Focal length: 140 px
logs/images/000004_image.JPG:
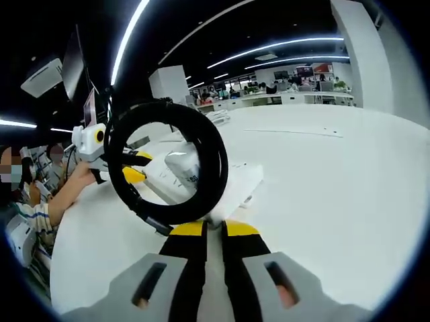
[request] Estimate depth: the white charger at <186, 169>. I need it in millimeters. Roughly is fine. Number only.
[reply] 99
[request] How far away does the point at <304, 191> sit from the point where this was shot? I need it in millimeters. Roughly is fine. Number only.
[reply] 134
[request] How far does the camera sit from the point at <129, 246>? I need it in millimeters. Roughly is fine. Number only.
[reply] 116
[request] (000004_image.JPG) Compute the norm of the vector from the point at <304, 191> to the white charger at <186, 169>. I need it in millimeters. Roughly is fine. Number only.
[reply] 128
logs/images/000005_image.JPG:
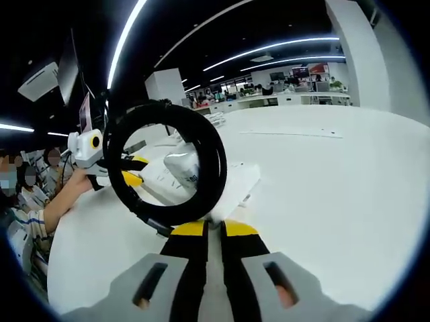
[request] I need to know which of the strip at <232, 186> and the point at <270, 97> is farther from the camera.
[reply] point at <270, 97>
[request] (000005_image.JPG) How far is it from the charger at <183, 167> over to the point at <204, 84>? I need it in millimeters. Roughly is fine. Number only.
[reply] 6172
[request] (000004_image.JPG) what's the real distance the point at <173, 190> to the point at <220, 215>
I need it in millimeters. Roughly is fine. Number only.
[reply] 70
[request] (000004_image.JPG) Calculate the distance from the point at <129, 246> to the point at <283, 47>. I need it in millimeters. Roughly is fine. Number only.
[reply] 5883
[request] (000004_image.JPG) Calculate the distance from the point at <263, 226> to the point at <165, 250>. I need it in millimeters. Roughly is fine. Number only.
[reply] 86
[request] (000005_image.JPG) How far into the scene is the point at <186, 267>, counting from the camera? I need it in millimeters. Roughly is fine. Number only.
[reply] 54
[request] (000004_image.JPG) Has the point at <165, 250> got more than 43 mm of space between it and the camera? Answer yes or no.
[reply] yes
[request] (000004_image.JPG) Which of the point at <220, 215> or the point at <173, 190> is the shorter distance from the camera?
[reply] point at <220, 215>
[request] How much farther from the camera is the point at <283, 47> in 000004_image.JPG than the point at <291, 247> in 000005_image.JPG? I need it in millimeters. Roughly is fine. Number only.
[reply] 3342
